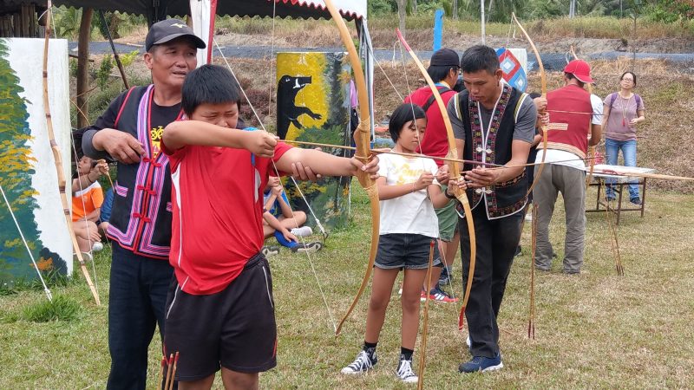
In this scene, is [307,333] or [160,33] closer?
[160,33]

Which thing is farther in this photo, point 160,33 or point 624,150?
point 624,150

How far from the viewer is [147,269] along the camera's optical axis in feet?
9.13

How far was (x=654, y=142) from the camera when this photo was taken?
1456 centimetres

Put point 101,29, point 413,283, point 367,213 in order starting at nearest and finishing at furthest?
point 413,283, point 367,213, point 101,29

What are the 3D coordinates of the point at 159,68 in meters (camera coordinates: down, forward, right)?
(-0.47, 2.79, -0.69)

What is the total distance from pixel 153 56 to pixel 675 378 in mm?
3214

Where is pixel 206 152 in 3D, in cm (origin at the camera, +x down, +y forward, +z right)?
(-14, 253, -47)

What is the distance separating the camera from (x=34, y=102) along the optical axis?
5648mm

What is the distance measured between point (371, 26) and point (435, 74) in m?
27.0

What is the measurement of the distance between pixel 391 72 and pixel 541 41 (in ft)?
30.4

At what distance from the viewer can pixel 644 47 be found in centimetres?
2488

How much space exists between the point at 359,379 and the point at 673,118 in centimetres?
1306

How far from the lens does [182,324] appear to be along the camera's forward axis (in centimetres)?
253

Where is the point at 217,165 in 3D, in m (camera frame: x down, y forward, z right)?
(-0.10, 2.51, -0.43)

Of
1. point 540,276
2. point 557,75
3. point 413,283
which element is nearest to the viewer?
point 413,283

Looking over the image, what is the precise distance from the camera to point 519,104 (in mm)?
3994

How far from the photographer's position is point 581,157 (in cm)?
654

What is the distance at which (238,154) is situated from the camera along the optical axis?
98.8 inches

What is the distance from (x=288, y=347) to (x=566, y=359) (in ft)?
5.43

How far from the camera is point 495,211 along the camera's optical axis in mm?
4082

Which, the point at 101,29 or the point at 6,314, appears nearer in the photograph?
the point at 6,314

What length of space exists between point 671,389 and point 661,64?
16.3 m
